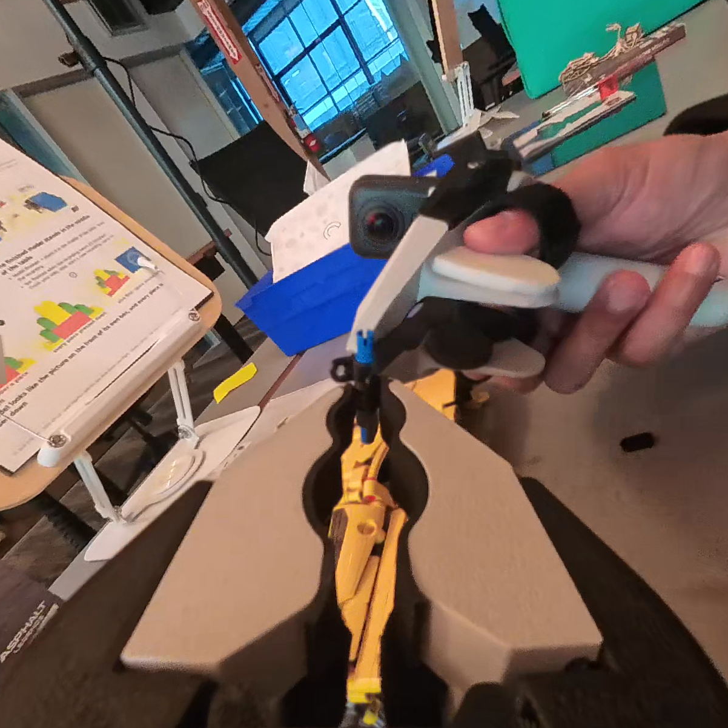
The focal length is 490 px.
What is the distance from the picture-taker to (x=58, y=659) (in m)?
0.060

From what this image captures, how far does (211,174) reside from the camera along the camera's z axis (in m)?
1.448

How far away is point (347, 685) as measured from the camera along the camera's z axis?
0.168 m

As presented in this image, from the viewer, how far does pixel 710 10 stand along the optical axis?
100.1 centimetres

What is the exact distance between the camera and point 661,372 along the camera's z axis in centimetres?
27.6

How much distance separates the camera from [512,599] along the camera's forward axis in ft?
0.221

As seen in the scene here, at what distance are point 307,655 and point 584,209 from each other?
0.192 metres

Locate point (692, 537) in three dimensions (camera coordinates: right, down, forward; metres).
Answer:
(0.135, 0.072, 0.190)

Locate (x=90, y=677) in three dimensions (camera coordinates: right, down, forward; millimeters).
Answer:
(-35, 40, 57)

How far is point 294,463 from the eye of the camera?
98mm

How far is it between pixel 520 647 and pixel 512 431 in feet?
0.855

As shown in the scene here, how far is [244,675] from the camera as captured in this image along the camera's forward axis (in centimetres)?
5.9

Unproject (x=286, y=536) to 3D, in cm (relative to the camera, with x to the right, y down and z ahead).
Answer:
(-1.3, 2.9, 7.9)

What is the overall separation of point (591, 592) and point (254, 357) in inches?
31.27

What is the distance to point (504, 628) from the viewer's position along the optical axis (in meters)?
0.063
